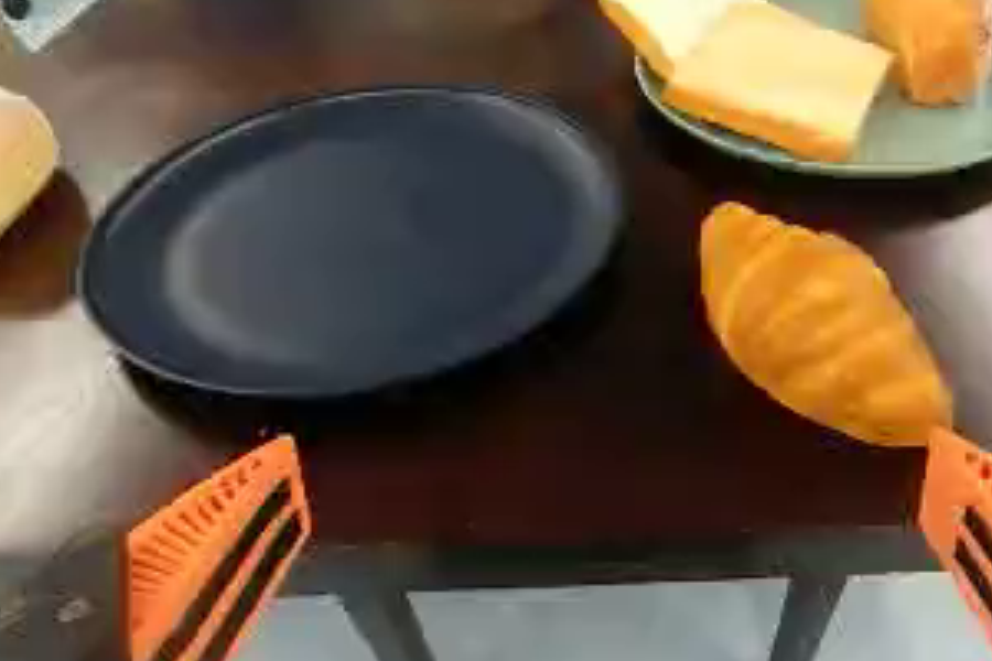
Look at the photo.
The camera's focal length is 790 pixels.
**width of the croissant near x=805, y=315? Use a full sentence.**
The croissant near x=805, y=315 is approximately 67 millimeters in width.

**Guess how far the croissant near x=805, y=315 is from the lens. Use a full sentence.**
The distance from the camera to the croissant near x=805, y=315 comes out to 296 millimeters.

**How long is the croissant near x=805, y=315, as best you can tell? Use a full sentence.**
The length of the croissant near x=805, y=315 is about 108 millimeters.

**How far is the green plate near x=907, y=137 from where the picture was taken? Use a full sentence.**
The green plate near x=907, y=137 sits 461 millimeters from the camera.

